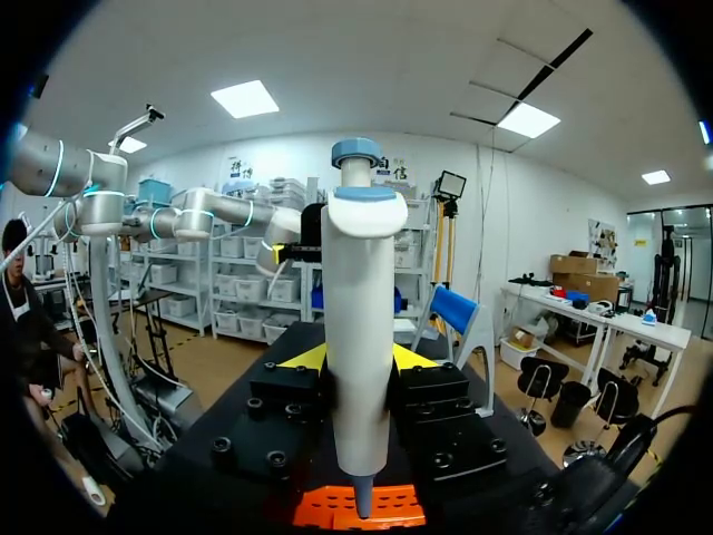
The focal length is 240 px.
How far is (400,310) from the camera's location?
2.219 m

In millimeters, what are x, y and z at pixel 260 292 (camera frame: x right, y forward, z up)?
(-1017, 2201, -323)

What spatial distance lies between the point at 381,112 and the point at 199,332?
3342 mm

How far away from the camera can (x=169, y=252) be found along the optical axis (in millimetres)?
2414

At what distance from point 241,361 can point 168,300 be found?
1591 millimetres

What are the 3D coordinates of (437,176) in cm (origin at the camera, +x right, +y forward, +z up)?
(93.9, 267.3, 103.4)

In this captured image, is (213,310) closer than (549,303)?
No

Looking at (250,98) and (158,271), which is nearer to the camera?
(250,98)

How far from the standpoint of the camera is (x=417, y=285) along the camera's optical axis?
2.666 m

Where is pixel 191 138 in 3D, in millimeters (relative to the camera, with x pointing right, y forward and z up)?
(-2479, 2410, 1771)

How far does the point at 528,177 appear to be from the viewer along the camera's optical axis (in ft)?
8.662

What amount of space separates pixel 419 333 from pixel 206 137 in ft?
11.818

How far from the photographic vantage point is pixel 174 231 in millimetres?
627

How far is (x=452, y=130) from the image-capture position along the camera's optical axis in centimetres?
242.8

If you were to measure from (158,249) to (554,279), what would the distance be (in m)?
5.584

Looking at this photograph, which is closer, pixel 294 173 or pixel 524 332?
pixel 524 332

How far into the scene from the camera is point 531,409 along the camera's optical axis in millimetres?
1023

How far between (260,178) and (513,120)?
315.6cm

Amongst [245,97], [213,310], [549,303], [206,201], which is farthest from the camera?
[213,310]

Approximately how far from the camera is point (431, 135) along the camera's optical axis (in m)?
2.637

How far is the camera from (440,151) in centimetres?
266.1

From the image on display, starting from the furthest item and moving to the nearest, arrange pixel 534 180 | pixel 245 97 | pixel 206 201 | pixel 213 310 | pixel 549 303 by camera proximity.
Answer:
pixel 534 180, pixel 213 310, pixel 245 97, pixel 549 303, pixel 206 201

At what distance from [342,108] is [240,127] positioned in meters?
1.389
